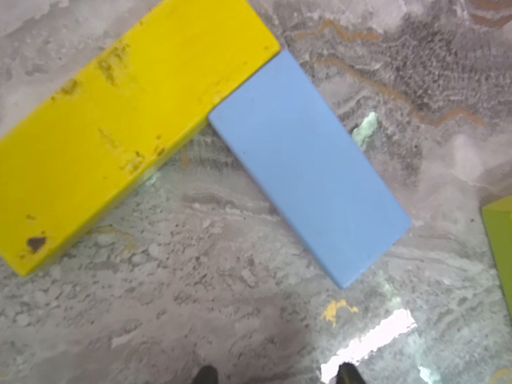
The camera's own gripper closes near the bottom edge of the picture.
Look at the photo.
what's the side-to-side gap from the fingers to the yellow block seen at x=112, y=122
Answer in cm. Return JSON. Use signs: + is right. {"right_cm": -4.3}
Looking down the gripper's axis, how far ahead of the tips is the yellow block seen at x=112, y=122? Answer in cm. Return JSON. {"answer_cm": 2.4}
